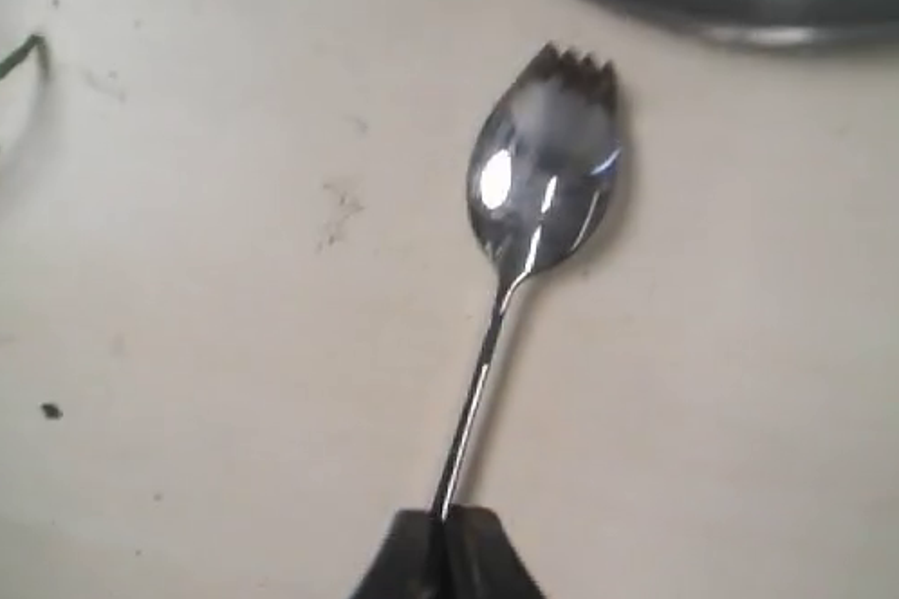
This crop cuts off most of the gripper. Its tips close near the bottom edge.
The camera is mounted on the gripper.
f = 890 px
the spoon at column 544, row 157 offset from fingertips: Right by 27 millimetres; up by 34 millimetres; forward by 139 millimetres.
